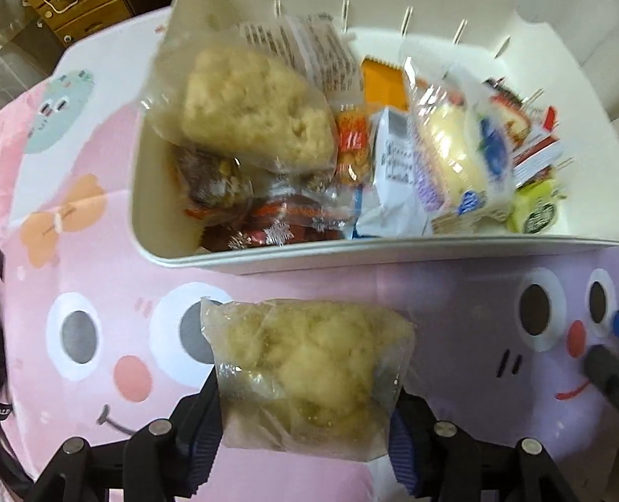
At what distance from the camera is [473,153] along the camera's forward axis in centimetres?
13.2

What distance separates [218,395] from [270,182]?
0.128 meters

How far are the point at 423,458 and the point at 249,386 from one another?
56mm

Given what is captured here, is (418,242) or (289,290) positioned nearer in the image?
(418,242)

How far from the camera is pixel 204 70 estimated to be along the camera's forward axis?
0.423 feet

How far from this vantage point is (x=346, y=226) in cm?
17.2

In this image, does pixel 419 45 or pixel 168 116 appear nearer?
pixel 168 116

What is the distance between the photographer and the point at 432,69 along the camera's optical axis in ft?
0.434

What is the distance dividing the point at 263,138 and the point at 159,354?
0.151m

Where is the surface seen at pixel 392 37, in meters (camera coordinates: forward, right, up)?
(0.241, 0.081, 0.211)

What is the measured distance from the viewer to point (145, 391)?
0.175 meters

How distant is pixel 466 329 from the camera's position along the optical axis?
0.190 meters

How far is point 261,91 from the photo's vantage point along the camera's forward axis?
13.7 cm

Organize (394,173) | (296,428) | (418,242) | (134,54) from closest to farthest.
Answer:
1. (296,428)
2. (418,242)
3. (394,173)
4. (134,54)

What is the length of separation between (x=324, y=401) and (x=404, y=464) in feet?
0.103

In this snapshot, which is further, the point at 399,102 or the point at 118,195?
the point at 118,195

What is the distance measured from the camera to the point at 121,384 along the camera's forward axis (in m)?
0.175

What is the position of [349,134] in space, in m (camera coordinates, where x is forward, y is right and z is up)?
(0.162, 0.022, 0.065)

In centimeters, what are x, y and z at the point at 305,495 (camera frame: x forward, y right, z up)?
(16.3, -0.1, -16.6)

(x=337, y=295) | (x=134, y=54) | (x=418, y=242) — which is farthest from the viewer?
(x=134, y=54)

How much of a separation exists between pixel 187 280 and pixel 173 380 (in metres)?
0.069

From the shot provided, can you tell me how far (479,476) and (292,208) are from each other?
0.157m

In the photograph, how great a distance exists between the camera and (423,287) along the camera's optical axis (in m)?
0.195
